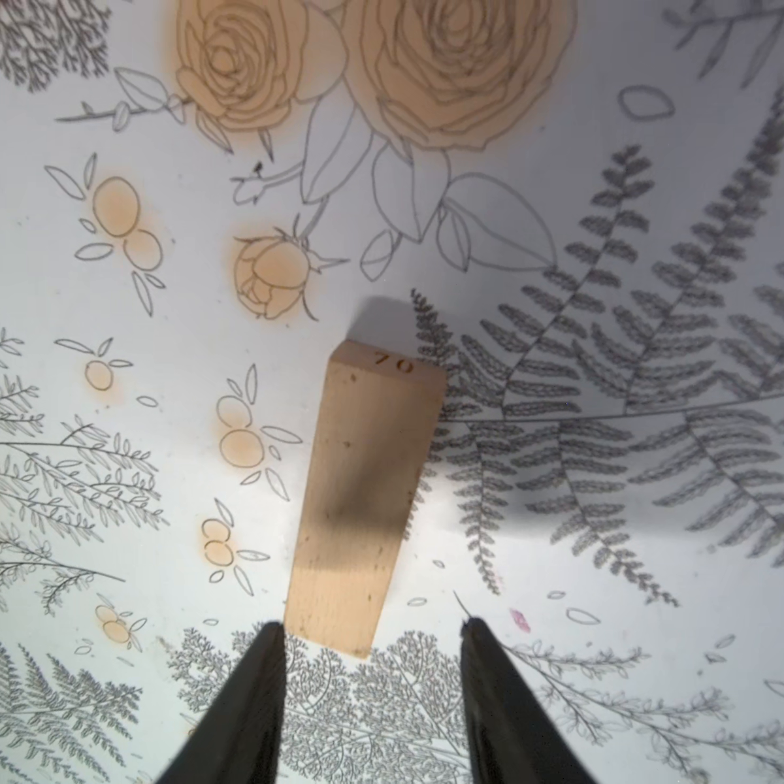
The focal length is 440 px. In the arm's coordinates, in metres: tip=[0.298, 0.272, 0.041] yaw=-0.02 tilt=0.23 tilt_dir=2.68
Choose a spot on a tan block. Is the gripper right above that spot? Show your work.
Tan block: at (366, 495)
Spot straight below the gripper: (384, 589)
Error right in the image ≈ -0.004 m
Error up in the image ≈ 0.025 m
Image right, in the arm's axes = (cos(yaw), sin(yaw)) = (cos(-0.02), sin(-0.02)) = (1.000, -0.020)
Image up, in the arm's axes = (-sin(yaw), cos(yaw)) = (0.020, 1.000)
Move = error right × image right + error up × image up = -0.004 × (1.000, -0.020) + 0.025 × (0.020, 1.000) = (-0.004, 0.025) m
New position = tip + move = (0.298, 0.272) + (-0.004, 0.025) = (0.294, 0.297) m
Length of the move = √((-0.004)² + 0.025²) = 0.025 m
Lined up (within 0.02 m)? 0.025 ≥ 0.02, so no
